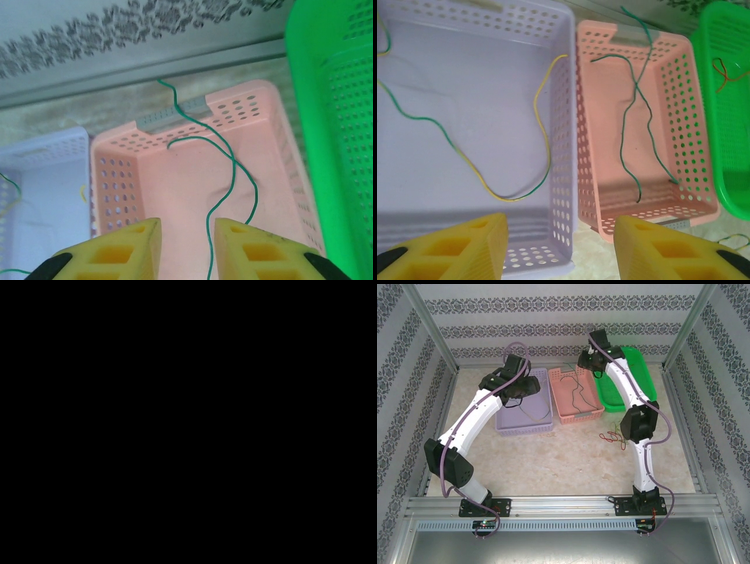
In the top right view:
How far must the arm move sideways so the gripper is aligned with the lilac basket located at column 564, row 116?
right: 0.5 centimeters
What's the approach-axis offset to the lilac basket located at column 564, row 116 from the fingertips?
[A] 22.2 centimeters
[B] 14.7 centimeters
A
